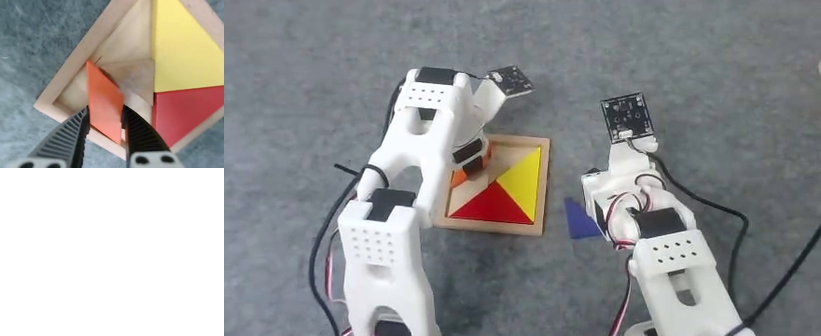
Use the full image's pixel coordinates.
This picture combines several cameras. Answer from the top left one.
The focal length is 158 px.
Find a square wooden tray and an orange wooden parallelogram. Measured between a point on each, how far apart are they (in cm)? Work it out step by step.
Square wooden tray: pixel (71, 57), depth ≈ 9.5 cm
Orange wooden parallelogram: pixel (102, 96), depth ≈ 10.7 cm
Difference across the image ≈ 3.0 cm
Depth difference = 10.7 - 9.5 = 1.2 cm
Straight-line distance = √(difference across the image² + depth difference²) = √(3.0² + 1.2²) = 3.2 cm
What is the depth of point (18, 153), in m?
0.14
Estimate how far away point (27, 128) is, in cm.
12.1
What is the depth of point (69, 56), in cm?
9.5
